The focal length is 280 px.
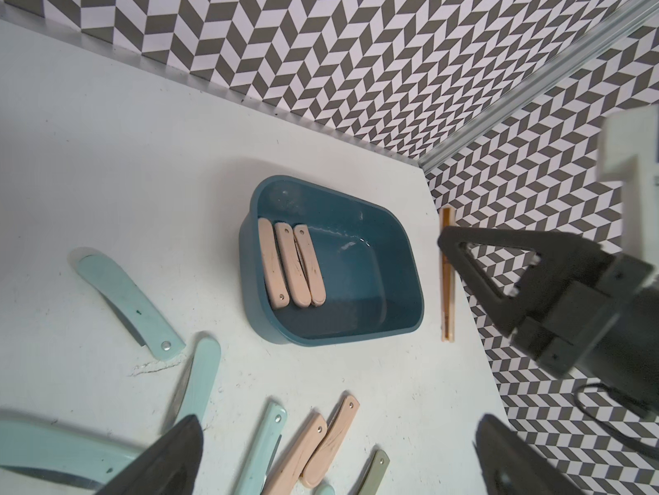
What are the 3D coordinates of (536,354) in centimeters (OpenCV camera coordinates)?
(11.3, 5.5, 14.9)

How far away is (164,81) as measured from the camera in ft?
1.05

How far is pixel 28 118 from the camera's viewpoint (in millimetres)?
227

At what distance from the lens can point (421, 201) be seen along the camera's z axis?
0.65m

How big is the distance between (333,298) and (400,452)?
209mm

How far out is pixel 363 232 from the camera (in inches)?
16.92

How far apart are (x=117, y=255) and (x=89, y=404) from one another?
4.16 inches

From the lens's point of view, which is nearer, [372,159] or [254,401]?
[254,401]

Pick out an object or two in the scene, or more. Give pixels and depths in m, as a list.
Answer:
- mint knives (130, 300): 0.215 m

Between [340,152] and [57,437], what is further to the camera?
[340,152]

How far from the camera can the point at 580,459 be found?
54.6 cm

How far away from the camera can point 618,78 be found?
0.51m

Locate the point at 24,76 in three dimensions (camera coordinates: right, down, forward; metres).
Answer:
(-0.254, -0.132, 0.237)

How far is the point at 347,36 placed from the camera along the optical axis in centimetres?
38.4

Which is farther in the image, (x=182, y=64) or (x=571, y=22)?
(x=571, y=22)

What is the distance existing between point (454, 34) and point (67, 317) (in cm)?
56.7

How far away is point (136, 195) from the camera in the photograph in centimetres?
25.7

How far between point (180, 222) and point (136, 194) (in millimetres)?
42
